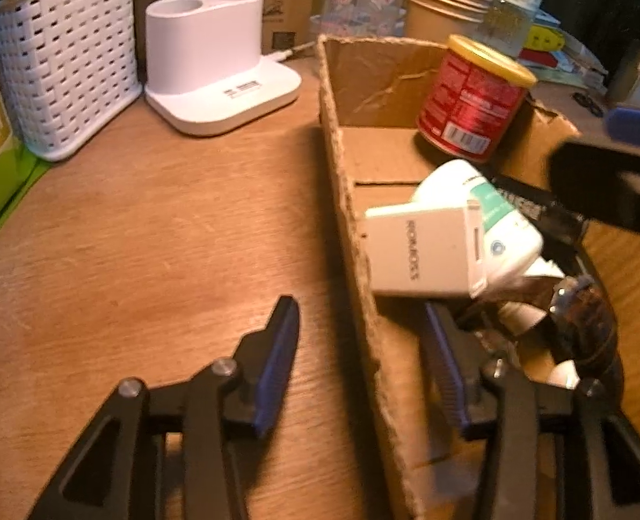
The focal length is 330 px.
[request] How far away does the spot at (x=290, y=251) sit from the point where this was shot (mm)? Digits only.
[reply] 151
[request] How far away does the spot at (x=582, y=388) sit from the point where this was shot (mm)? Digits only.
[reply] 60
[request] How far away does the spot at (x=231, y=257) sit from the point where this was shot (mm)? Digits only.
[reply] 145
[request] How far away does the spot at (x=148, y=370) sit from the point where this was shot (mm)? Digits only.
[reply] 113
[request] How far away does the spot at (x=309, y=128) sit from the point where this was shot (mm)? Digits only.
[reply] 202
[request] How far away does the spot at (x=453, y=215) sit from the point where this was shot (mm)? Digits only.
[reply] 104
